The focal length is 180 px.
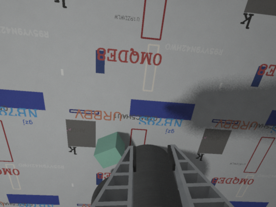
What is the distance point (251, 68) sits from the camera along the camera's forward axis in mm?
202

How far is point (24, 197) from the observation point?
28.7cm

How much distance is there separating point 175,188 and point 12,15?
0.244 meters

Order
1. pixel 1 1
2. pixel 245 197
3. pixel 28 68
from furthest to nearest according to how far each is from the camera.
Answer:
1. pixel 245 197
2. pixel 28 68
3. pixel 1 1

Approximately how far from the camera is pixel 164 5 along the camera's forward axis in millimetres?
170

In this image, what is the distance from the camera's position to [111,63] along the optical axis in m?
0.194

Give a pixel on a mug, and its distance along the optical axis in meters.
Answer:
[151, 179], 0.194 meters

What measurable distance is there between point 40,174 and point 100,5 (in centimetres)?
24.7

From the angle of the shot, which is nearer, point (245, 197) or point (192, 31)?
point (192, 31)

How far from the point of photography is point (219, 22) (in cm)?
17.9

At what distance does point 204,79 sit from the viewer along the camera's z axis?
20.6 centimetres

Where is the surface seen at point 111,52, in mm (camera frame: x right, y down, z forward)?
(-28, -54, 188)

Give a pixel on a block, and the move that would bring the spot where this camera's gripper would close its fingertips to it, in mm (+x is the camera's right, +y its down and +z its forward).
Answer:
[109, 150], offset (-45, 18, 61)

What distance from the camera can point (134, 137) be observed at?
24.0cm

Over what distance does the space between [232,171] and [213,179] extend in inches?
1.23

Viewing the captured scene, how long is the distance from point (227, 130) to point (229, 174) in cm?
8.8

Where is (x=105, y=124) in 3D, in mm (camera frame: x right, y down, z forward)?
(-41, 26, 229)

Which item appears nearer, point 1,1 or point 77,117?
point 1,1

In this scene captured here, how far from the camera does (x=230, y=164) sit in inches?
10.64
